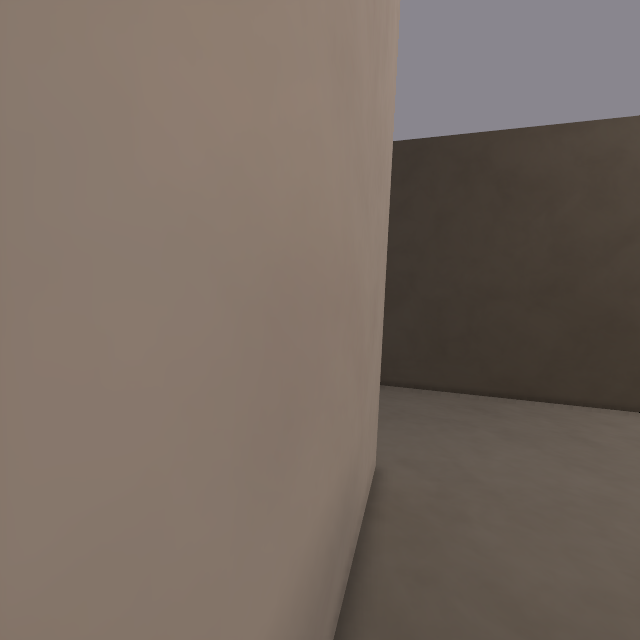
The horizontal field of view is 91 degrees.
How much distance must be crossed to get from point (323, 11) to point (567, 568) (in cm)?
69.2

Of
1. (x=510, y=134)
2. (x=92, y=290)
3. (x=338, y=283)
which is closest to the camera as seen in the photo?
(x=92, y=290)

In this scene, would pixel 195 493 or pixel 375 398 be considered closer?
pixel 195 493

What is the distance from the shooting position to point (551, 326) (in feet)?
5.10

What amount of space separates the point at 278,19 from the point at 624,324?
1985 mm

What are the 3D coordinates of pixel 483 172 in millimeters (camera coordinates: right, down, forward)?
(868, -783, 1659)

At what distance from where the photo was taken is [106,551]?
0.217 ft

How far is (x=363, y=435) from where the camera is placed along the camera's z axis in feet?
1.58

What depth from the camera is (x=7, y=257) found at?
0.05 metres

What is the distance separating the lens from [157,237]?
75 mm

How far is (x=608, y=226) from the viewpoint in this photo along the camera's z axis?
4.928 feet

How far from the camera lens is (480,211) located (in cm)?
165.8

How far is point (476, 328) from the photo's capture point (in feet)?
5.41

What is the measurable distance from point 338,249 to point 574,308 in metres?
1.77

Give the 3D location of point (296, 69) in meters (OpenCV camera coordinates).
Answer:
(-0.011, -0.122, 0.152)

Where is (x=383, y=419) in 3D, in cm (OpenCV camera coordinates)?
(22.7, 35.5, 111.5)

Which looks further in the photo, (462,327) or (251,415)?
(462,327)

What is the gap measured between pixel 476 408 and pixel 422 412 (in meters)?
0.30

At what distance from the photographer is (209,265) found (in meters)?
0.10

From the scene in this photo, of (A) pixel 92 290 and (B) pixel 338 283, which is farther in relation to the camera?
(B) pixel 338 283

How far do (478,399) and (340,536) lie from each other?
1434 mm

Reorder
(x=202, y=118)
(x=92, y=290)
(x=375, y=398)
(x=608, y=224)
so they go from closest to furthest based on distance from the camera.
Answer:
1. (x=92, y=290)
2. (x=202, y=118)
3. (x=375, y=398)
4. (x=608, y=224)

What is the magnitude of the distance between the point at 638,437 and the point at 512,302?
2.406 feet
